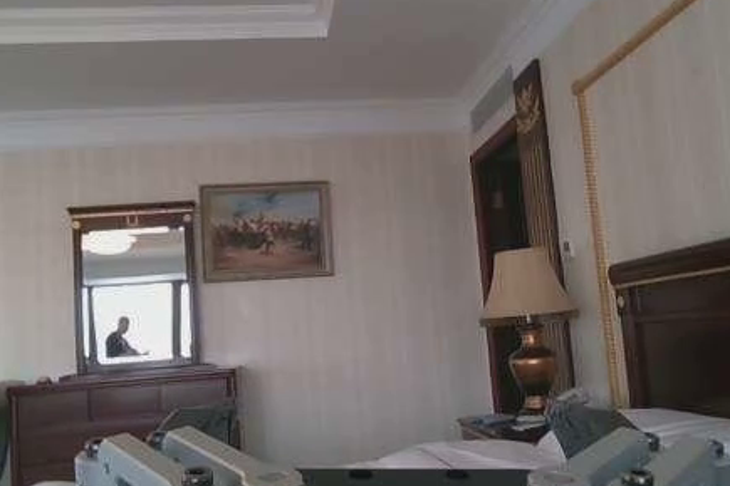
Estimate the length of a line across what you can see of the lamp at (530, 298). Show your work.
Real span ≈ 57.8 cm
Edge pixels: (513, 378), (542, 249)
Span in pixels = sqrt((542 - 513)^2 + (378 - 249)^2) = 132 px
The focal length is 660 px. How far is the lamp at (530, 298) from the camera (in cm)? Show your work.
Depth = focal length * real span / span in pixels = 660 * 57.8 / 132 = 289.0 cm
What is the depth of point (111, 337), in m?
3.844
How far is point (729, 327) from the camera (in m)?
1.890
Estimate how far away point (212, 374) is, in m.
3.465
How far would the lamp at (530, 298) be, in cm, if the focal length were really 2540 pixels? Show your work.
Depth = focal length * real span / span in pixels = 2540 * 57.8 / 132 = 1112.2 cm
